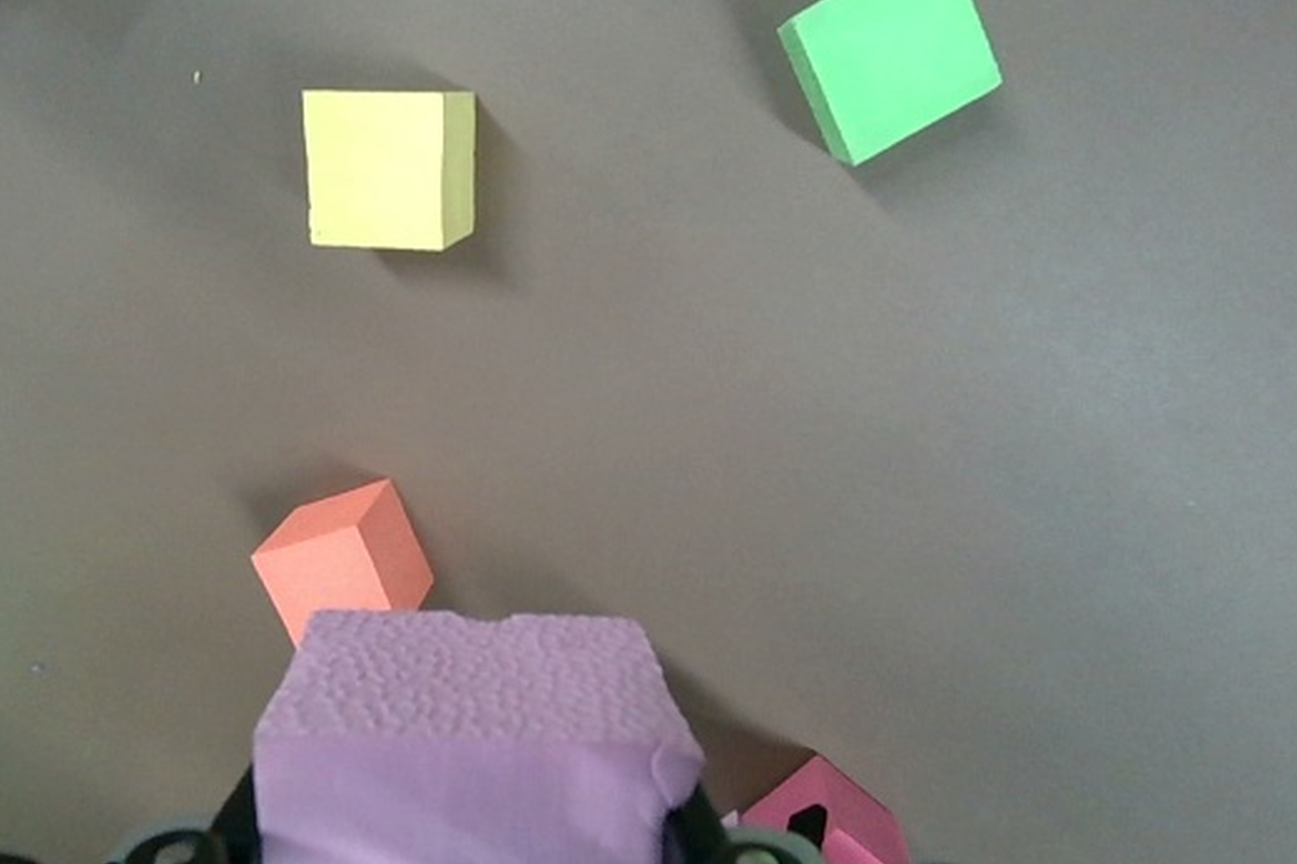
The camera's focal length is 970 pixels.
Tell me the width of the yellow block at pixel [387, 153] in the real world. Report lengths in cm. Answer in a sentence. A gripper closing on the yellow block at pixel [387, 153] needs an opening of about 7.1 centimetres.
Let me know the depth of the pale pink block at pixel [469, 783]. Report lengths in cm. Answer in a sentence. Looking through the camera, the pale pink block at pixel [469, 783] is about 12.2 centimetres away.
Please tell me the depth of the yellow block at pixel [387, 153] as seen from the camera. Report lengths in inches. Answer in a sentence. The camera is separated from the yellow block at pixel [387, 153] by 15.7 inches.
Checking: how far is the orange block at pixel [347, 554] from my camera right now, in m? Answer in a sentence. The orange block at pixel [347, 554] appears at a camera distance of 0.463 metres.
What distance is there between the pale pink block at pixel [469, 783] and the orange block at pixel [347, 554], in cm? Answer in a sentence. The direct distance between the pale pink block at pixel [469, 783] and the orange block at pixel [347, 554] works out to 35.1 centimetres.
